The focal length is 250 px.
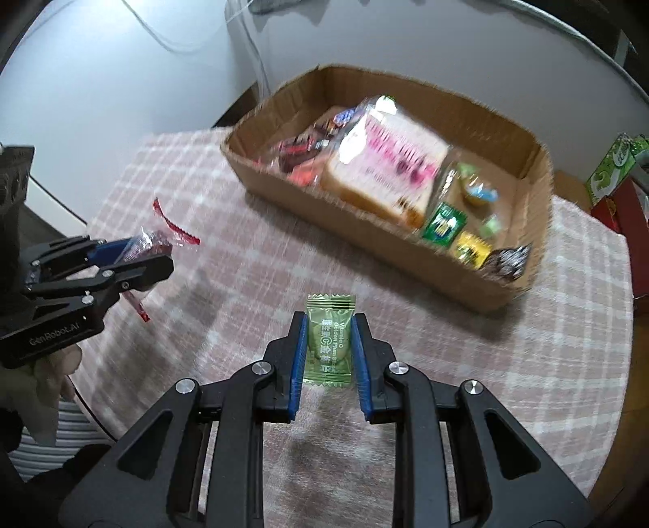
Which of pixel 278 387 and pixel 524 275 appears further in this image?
pixel 524 275

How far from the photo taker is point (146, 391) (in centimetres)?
16.5

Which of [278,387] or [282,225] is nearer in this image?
[278,387]

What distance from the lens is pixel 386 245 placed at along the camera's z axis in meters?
0.156

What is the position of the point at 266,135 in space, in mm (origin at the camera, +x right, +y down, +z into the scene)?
(-59, -122, 226)

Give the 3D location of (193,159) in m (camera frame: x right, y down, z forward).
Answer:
(-0.177, -0.129, 0.283)

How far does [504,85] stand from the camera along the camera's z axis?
0.372 meters

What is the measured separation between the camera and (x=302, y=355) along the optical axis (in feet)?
0.293

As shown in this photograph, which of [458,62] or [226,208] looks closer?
[226,208]

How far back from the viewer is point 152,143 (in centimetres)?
33.3

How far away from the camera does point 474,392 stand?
0.193 ft

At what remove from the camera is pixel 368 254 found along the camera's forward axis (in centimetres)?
19.5

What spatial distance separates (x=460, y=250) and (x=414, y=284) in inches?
1.76

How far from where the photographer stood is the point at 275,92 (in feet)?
0.684

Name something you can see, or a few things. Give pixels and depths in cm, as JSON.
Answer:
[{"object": "green candy sachet", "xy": [329, 341], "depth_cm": 11.1}]

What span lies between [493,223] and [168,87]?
611 millimetres

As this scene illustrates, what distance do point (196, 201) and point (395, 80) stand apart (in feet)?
0.824

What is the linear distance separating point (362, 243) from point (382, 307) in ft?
0.161
